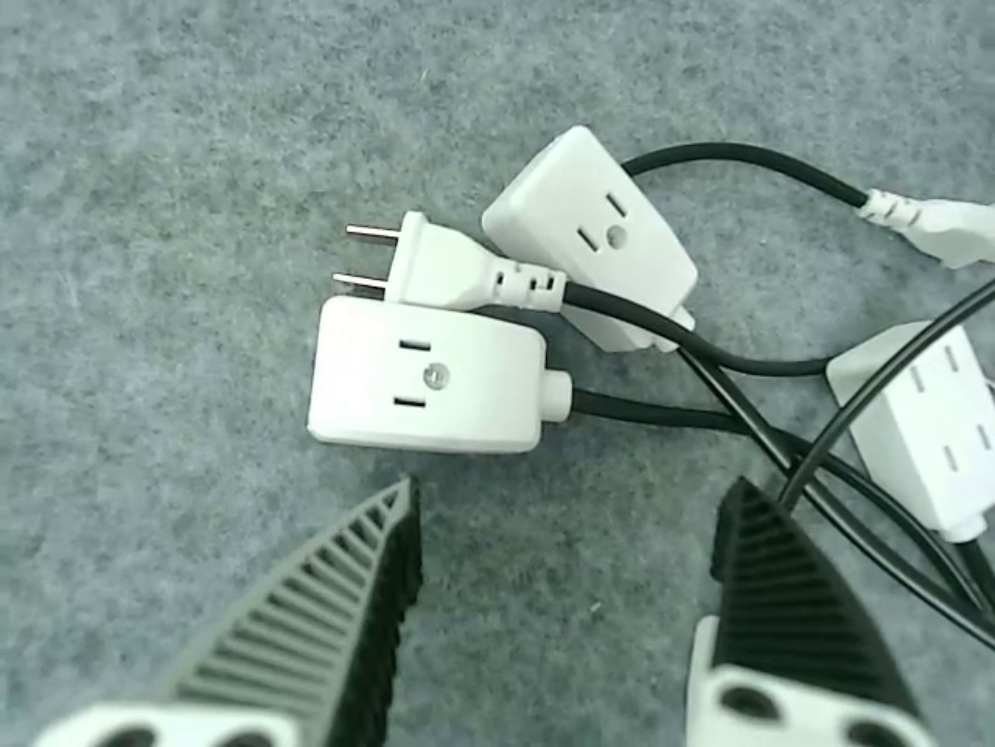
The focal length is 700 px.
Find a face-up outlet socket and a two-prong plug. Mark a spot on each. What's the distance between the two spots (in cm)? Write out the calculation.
Face-up outlet socket: pixel (428, 378), depth: about 15.1 cm
Two-prong plug: pixel (443, 270), depth: about 15.7 cm
Offset across the image: about 2.4 cm
Depth offset = 15.7 - 15.1 = 0.6 cm
Total distance = sqrt(offset across the image^2 + depth offset^2) = sqrt(2.4^2 + 0.6^2) = 2.5 cm
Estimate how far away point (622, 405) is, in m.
0.17
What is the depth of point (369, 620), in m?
0.09
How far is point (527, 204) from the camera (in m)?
0.15
